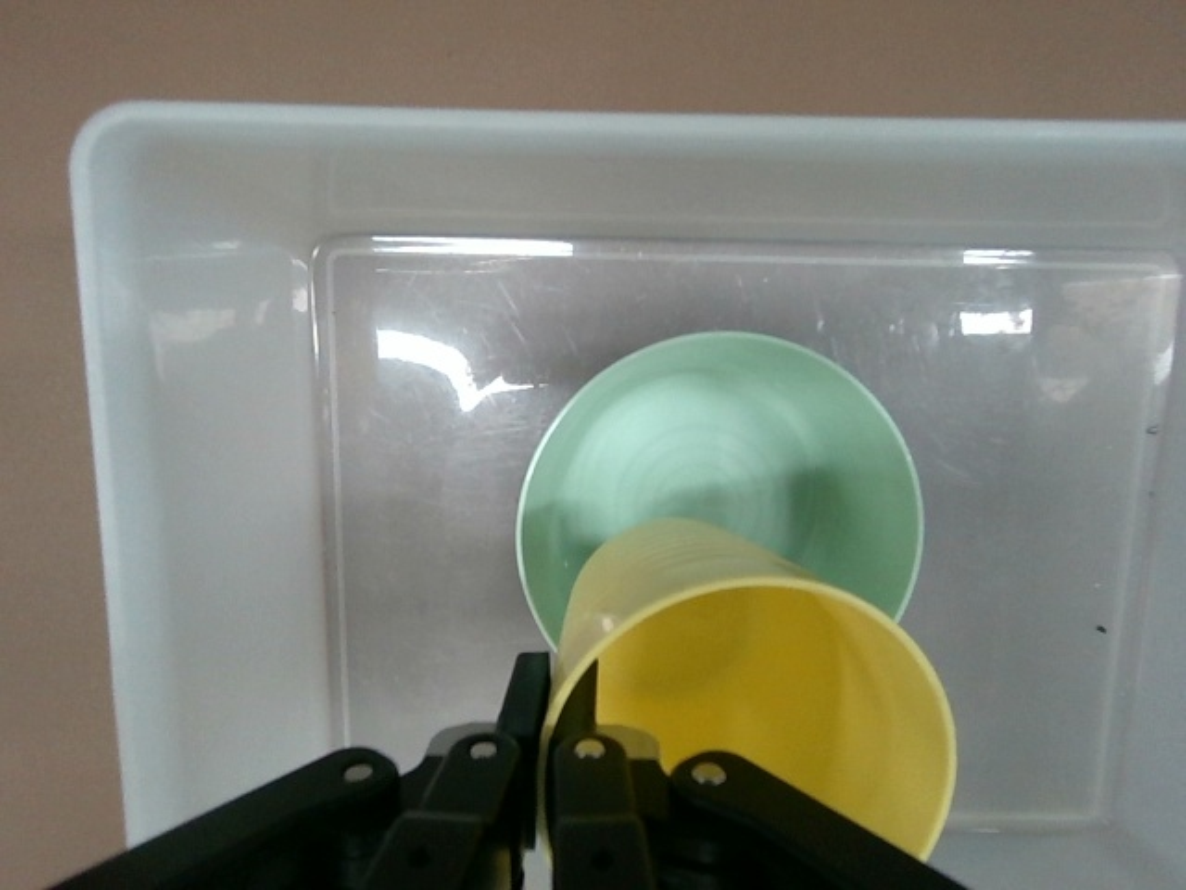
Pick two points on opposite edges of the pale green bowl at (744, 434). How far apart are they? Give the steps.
True span ≈ 12.0 cm
Opposite edges: (520, 497), (912, 467)
Apparent span = √((912 − 520)² + (497 − 467)²) = 393 px
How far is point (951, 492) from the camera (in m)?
0.258
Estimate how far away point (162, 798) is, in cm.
17.0
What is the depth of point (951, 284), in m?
0.248
